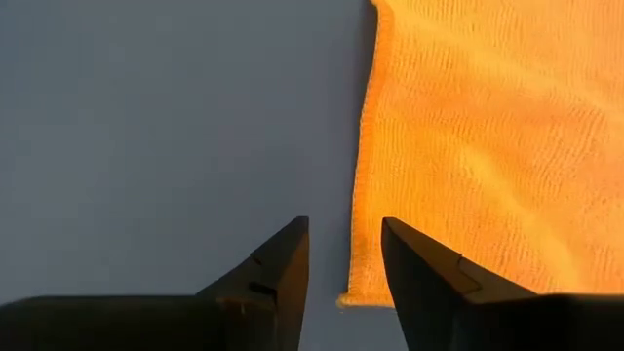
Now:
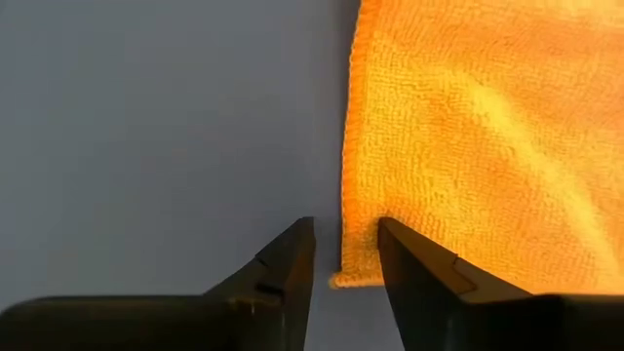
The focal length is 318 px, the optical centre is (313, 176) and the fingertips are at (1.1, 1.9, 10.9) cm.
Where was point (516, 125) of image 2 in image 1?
[497, 177]
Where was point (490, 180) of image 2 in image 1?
[475, 224]
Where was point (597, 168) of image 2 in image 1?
[571, 216]
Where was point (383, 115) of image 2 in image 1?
[386, 166]
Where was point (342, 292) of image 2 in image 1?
[349, 314]
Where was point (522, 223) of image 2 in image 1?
[504, 260]
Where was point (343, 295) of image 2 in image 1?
[348, 319]
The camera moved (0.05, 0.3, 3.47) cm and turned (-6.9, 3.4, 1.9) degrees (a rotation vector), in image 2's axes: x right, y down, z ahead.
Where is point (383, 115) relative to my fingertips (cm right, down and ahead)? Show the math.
Match in image 1: (386, 166)
Lens distortion: small
With the camera's turn undone = (386, 166) rotated by (6.9, -3.4, -1.9) degrees = (366, 126)
Parallax in x = 366 − 383 = -17 px
Pixels from centre = 366 − 313 = 53 px
Depth = (focal length × move right − pixels from centre × move ahead) ÷ parallax = (318 × 0.05 − 53 × 3.47) ÷ (-17) = (15.9 − 183.91) ÷ (-17) = -168.01 ÷ (-17) = 9.9 cm
Right of the camera = (x − centre x) × depth ÷ focal length = (383 − 313) × 9.9 ÷ 318 = 2.2 cm
Down from the camera = (y − centre y) × depth ÷ focal length = (115 − 176) × 9.9 ÷ 318 = -1.9 cm
Offset = (right, down, depth) − fingertips = (2.2, -1.9, 9.9) − (1.1, 1.9, 10.9) = (1.1, -3.8, -1.0) cm
Between the fingers? no
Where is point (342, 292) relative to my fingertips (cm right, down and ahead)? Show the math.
Match in image 1: (349, 314)
Lens distortion: small
With the camera's turn undone = (349, 314) rotated by (6.9, -3.4, -1.9) degrees = (333, 269)
Parallax in y = 269 − 292 = -23 px
Pixels from centre = 269 − 176 = 93 px
Depth = (focal length × move down − pixels from centre × move ahead) ÷ parallax = (318 × 0.3 − 93 × 3.47) ÷ (-23) = (95.4 − 322.71) ÷ (-23) = -227.31 ÷ (-23) = 9.9 cm
Right of the camera = (x − centre x) × depth ÷ focal length = (342 − 313) × 9.9 ÷ 318 = 0.9 cm
Down from the camera = (y − centre y) × depth ÷ focal length = (292 − 176) × 9.9 ÷ 318 = 3.6 cm
Offset = (right, down, depth) − fingertips = (0.9, 3.6, 9.9) − (1.1, 1.9, 10.9) = (-0.2, 1.7, -1.0) cm
Between the fingers? maybe
